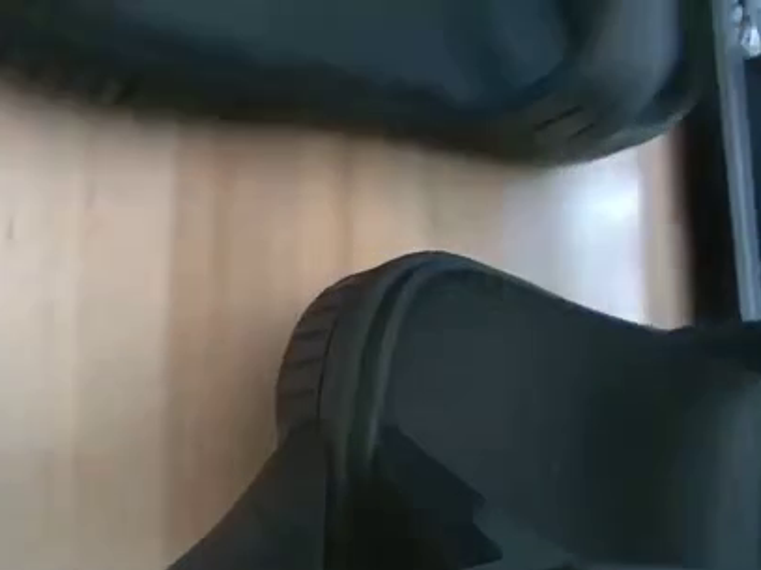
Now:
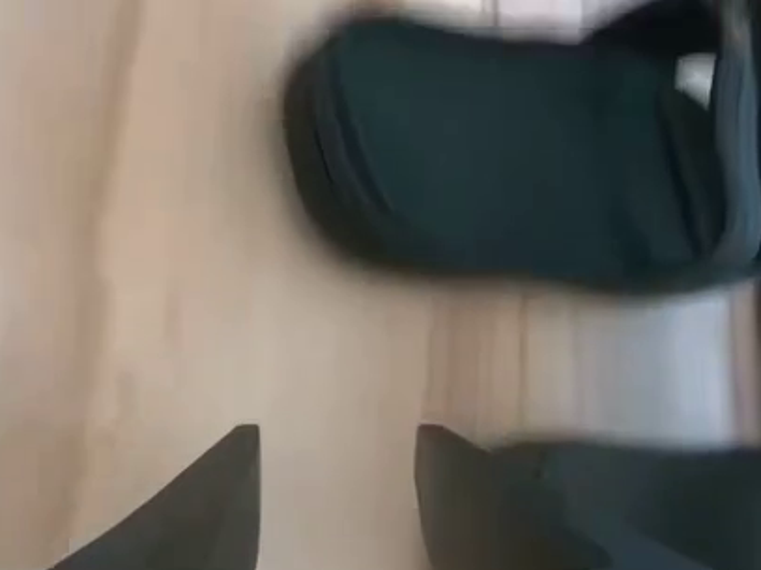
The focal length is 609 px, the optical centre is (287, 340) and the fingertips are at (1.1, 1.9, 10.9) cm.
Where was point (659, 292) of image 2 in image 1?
[546, 159]
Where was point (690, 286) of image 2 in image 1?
[580, 141]
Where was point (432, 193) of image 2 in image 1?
out of view
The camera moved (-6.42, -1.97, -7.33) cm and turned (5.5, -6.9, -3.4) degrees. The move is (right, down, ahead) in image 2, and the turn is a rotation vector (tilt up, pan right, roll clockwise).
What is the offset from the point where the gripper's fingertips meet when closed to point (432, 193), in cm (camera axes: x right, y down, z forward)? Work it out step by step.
In image 1: out of view, so can't triangulate
Depth by eye ≈ 18.5 cm
Right of the camera = (x - centre x) · depth / focal length = (432 - 287) · 18.5 / 609 = 4.4 cm
Down from the camera = (y - centre y) · depth / focal length = (193 - 340) · 18.5 / 609 = -4.5 cm
Offset = (right, down, depth) - fingertips = (4.4, -4.5, 18.5) - (1.1, 1.9, 10.9) = (3.3, -6.4, 7.6) cm
Would the fingertips close on that exact spot? no
